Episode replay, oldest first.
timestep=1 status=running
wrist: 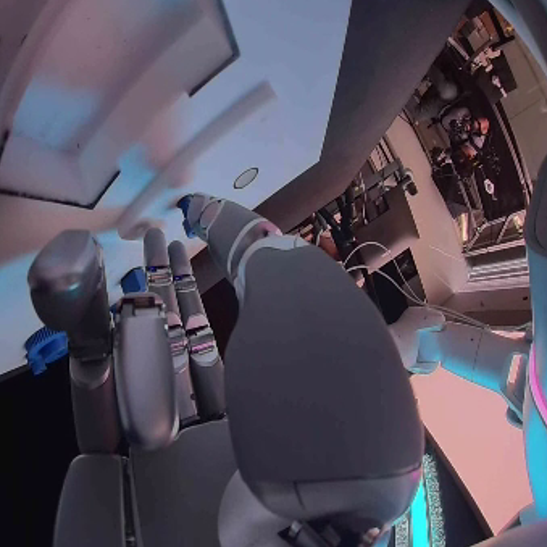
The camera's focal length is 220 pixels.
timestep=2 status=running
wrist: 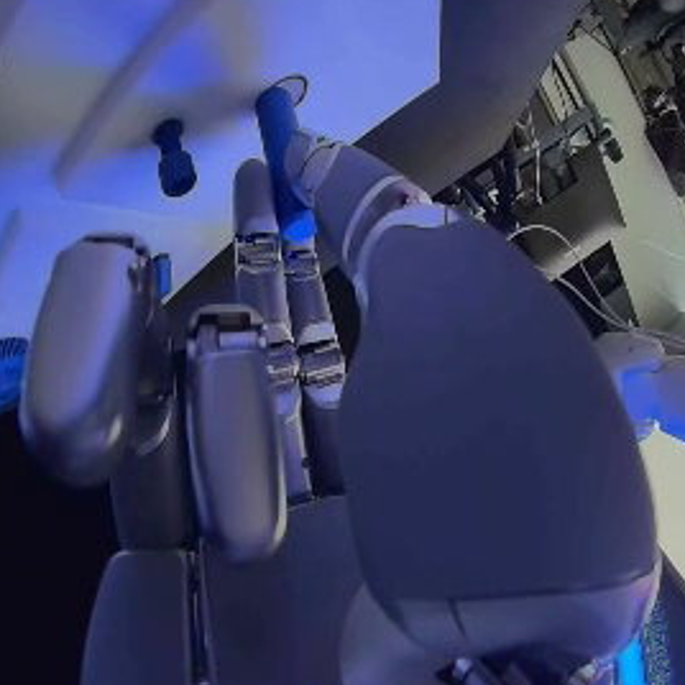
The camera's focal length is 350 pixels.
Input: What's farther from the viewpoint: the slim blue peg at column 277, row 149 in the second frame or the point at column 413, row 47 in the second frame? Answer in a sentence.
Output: That would be the point at column 413, row 47 in the second frame.
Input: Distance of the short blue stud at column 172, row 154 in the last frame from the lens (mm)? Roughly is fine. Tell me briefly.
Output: 105 millimetres or so.
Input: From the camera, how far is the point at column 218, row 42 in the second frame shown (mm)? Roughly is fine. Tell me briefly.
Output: Roughly 87 millimetres.
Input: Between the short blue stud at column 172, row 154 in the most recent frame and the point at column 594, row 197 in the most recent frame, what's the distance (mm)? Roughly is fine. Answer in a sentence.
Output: It comes to 1460 millimetres.
